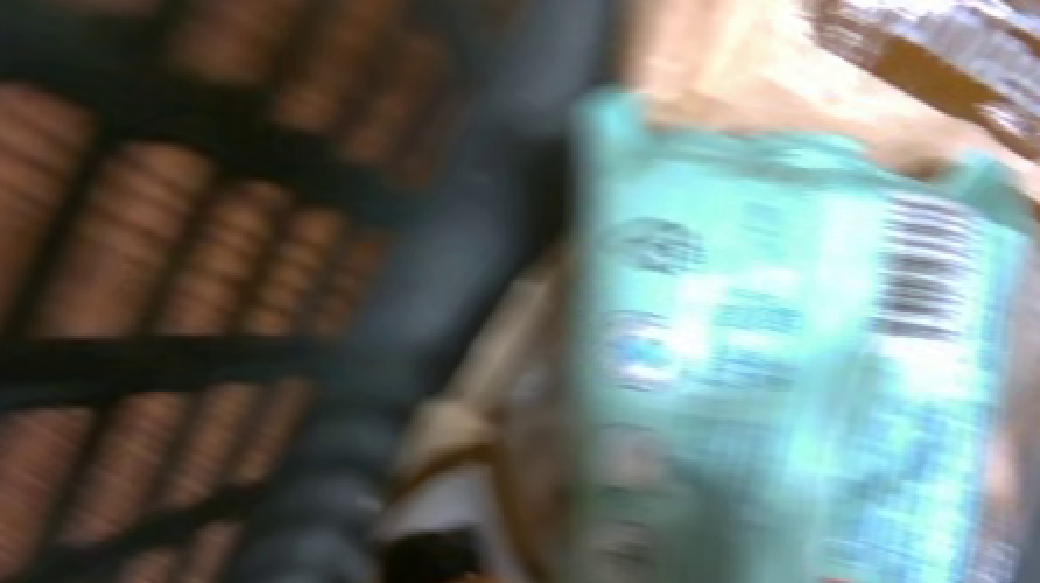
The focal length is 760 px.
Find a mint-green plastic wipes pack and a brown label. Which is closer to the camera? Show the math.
Mint-green plastic wipes pack: at (793, 278), depth ≈ 12.3 cm
Brown label: at (1001, 26), depth ≈ 15.8 cm
Compare the depths: 12.3 < 15.8
Closer to the camera: mint-green plastic wipes pack
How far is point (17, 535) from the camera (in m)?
0.109
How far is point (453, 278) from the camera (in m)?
0.177
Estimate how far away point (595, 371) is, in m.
0.125
